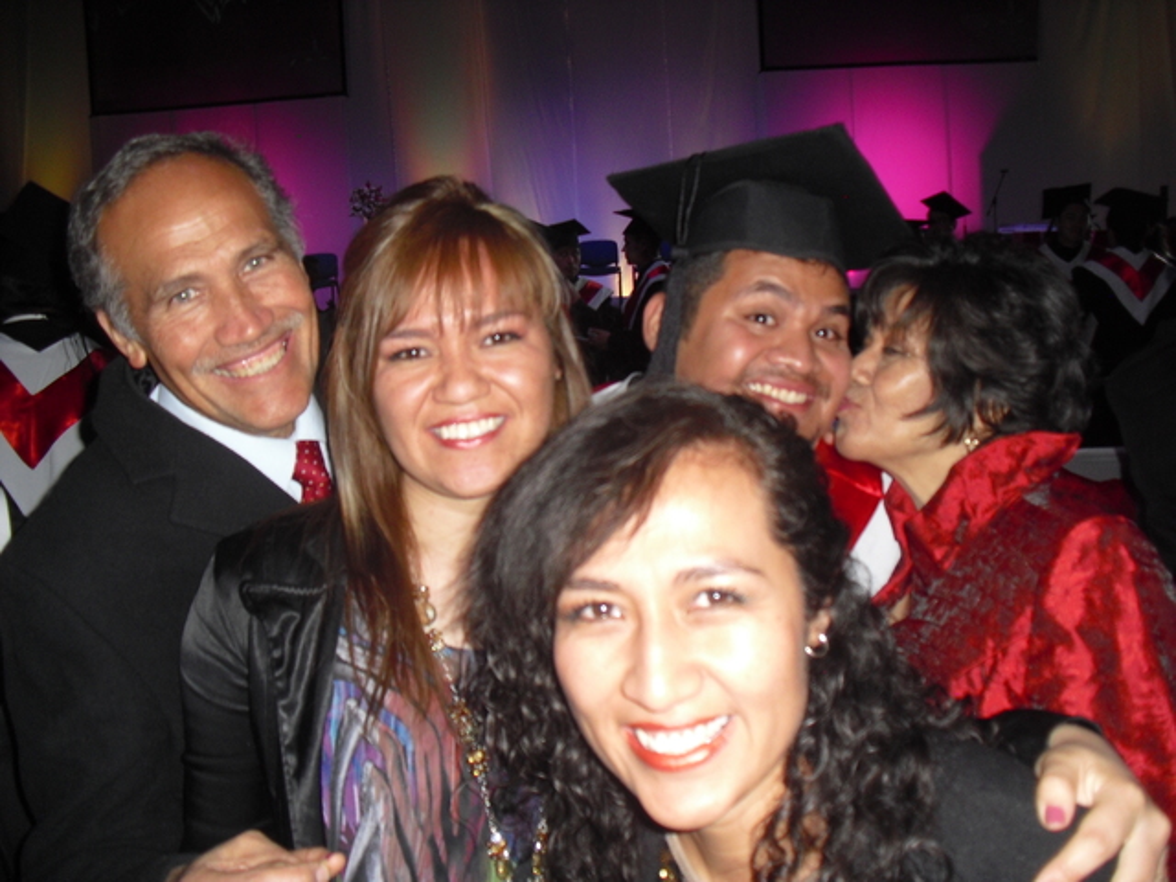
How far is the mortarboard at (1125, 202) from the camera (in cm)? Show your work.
Edges: (1094, 200), (1164, 215)
Actual size ≈ 34.2 cm
Size in pixels = √((1164 - 1094)² + (215 - 200)²) = 72 px
Focal length ≈ 1220 px
Depth = focal length · actual size / size in pixels = 1220 · 34.2 / 72 = 579.5 cm
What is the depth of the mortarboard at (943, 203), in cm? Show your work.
Edges: (921, 201), (970, 212)
Actual size ≈ 33.3 cm
Size in pixels = √((970 - 921)² + (212 - 201)²) = 50 px
Depth = focal length · actual size / size in pixels = 1220 · 33.3 / 50 = 812.5 cm
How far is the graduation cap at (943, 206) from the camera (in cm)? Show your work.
Edges: (921, 201), (970, 212)
Actual size ≈ 33.3 cm
Size in pixels = √((970 - 921)² + (212 - 201)²) = 50 px
Depth = focal length · actual size / size in pixels = 1220 · 33.3 / 50 = 812.5 cm
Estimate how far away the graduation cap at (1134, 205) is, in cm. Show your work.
Edges: (1095, 199), (1164, 214)
Actual size ≈ 33.7 cm
Size in pixels = √((1164 - 1095)² + (214 - 199)²) = 71 px
Depth = focal length · actual size / size in pixels = 1220 · 33.7 / 71 = 579.1 cm
